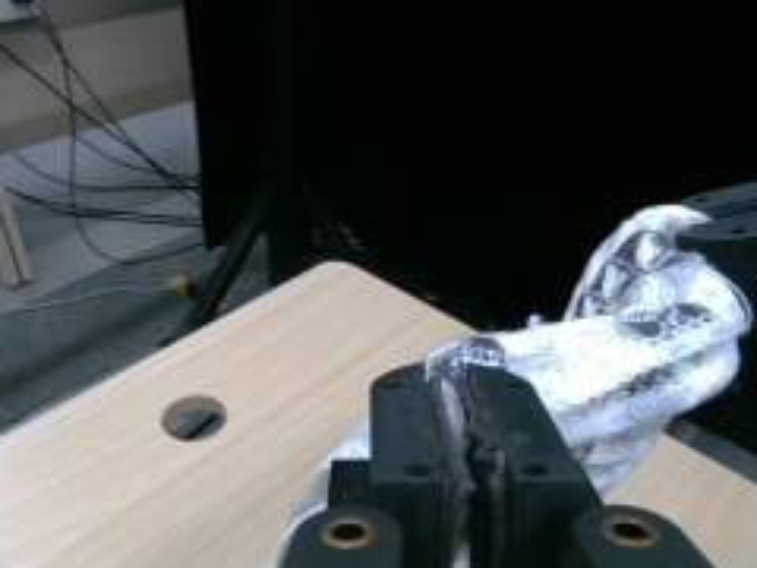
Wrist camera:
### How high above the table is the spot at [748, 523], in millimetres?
0 mm.

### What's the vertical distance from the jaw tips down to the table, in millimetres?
308 mm.

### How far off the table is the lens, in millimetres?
387 mm.

